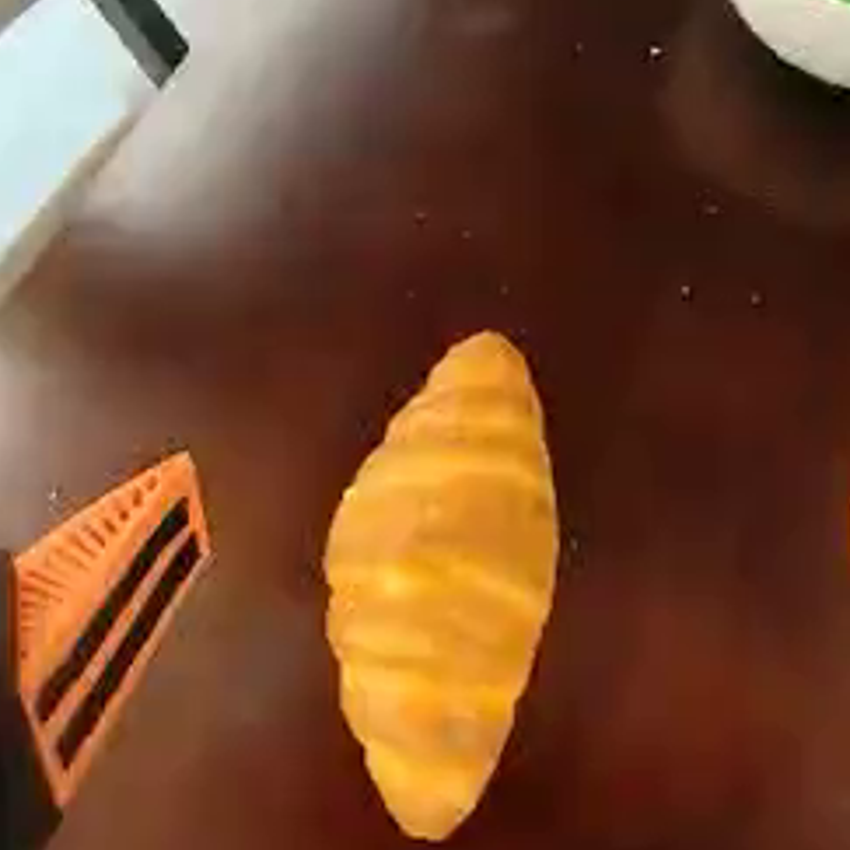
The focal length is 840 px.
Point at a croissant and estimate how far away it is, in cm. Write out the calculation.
Location: (445, 519)
Opposite edges: (440, 362), (440, 837)
Apparent size = 837 − 362 = 475 px
Real size ≈ 13.5 cm
Distance from the camera = focal length × real size ÷ apparent size = 840 × 13.5 ÷ 475 = 23.9 cm
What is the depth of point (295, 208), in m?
0.337
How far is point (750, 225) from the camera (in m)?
0.331
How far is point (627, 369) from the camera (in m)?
0.303
